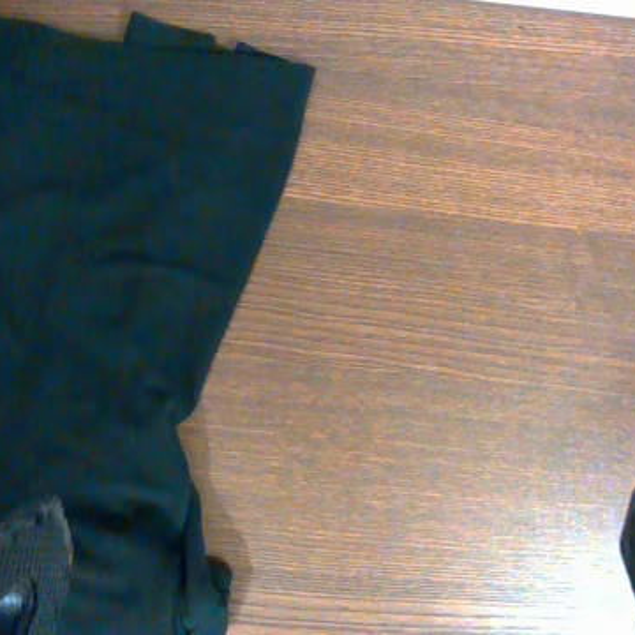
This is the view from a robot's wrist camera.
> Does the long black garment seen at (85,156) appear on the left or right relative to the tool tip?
Left.
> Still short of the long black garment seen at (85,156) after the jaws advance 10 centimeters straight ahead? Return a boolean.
True
